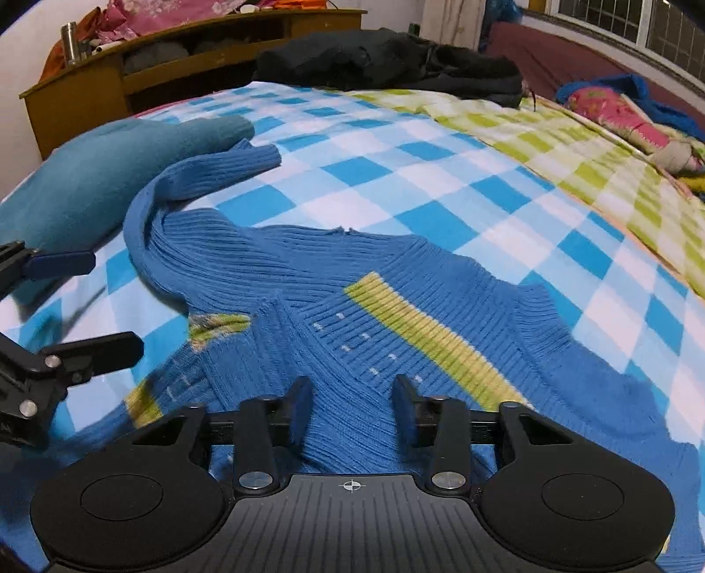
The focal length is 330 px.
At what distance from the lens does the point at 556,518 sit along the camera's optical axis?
0.040m

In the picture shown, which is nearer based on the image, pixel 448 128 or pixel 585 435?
pixel 585 435

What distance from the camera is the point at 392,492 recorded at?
0.054 metres

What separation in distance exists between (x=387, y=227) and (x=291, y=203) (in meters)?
0.085

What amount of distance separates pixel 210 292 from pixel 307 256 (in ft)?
0.224

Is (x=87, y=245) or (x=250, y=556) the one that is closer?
(x=250, y=556)

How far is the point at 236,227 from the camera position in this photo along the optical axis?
0.712ft

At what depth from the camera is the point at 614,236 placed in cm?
29.1

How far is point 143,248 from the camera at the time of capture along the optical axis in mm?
193

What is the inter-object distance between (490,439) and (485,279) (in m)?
0.145

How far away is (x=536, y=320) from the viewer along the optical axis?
19.1cm

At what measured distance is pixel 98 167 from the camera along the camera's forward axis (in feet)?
0.738

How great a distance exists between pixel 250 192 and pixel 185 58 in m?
0.968

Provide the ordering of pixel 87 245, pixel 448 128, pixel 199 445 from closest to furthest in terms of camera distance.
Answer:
pixel 199 445
pixel 87 245
pixel 448 128

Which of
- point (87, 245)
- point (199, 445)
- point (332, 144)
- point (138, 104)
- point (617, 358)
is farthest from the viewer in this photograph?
point (138, 104)

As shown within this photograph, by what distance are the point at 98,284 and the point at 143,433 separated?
0.714 feet

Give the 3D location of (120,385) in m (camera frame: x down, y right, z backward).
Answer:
(0.048, -0.141, -0.158)

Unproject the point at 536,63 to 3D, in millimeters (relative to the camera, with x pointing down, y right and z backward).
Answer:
(-1399, 1061, -1297)

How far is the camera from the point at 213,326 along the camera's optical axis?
0.547 feet

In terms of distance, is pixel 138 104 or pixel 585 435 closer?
pixel 585 435

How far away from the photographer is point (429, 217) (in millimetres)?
275

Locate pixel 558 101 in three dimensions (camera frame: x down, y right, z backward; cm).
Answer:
(-107.6, 107.8, -123.8)

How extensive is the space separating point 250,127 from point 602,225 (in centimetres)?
43.6
